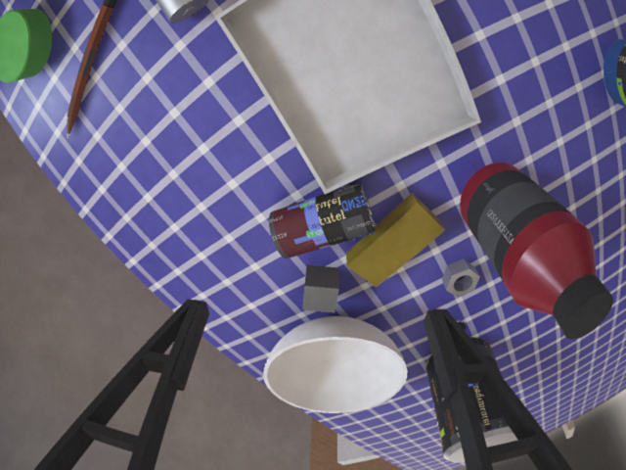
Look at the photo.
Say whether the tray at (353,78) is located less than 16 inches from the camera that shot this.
yes
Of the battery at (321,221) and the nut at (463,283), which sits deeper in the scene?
the nut
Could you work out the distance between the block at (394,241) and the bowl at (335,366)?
roughly 6.3 inches
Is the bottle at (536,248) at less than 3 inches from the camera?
no
